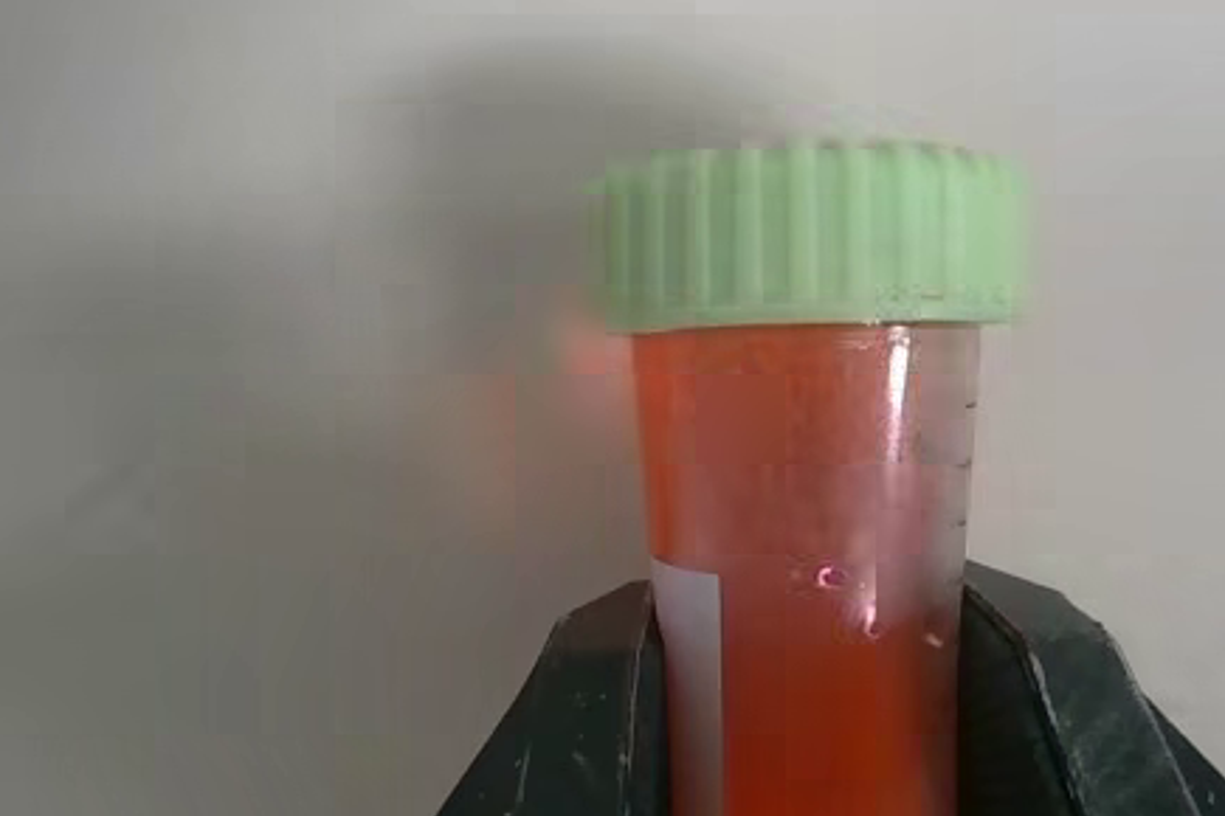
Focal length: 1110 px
The longest measurement of the green cap at (803, 229) is around 1.2 inches.
The span of the green cap at (803, 229) from edge to edge is 0.4 inches.
From where the picture was taken, the green cap at (803, 229) is about 2.8 inches away.
